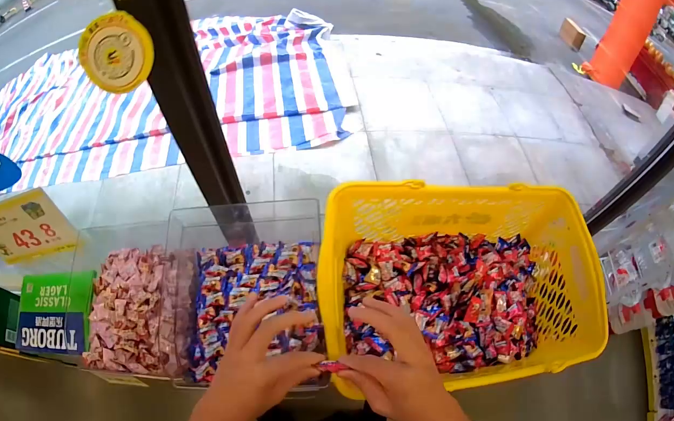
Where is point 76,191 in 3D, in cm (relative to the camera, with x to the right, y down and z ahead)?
(-179.9, -17.5, 179.1)

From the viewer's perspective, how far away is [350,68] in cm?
266.1

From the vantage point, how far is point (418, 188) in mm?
502

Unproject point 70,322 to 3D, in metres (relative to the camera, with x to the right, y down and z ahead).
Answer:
(-0.654, 0.267, 0.587)

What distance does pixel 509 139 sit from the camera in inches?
96.60

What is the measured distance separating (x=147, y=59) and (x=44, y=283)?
2.622 ft

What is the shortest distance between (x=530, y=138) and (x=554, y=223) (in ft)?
8.26

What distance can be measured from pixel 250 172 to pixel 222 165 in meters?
1.51

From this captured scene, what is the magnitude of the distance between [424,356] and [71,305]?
2.702ft

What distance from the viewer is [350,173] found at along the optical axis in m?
1.99

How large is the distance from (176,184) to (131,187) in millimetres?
316

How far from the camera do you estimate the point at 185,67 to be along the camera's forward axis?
383mm

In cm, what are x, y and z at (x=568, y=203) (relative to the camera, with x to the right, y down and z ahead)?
(43.1, -2.3, 50.5)

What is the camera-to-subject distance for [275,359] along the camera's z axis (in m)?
0.29

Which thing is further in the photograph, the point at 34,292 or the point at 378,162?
the point at 378,162

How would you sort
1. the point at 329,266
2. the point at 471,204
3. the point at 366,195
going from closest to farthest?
the point at 329,266, the point at 366,195, the point at 471,204

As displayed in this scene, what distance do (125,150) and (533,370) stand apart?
2.63m

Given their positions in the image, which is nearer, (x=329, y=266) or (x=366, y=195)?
(x=329, y=266)

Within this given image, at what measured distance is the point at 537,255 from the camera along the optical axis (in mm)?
603

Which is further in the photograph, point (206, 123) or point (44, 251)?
point (44, 251)

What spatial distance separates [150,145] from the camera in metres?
2.11

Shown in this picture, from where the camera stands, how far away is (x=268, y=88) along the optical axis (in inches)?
98.00

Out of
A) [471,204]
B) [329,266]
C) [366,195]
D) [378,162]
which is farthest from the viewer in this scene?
[378,162]
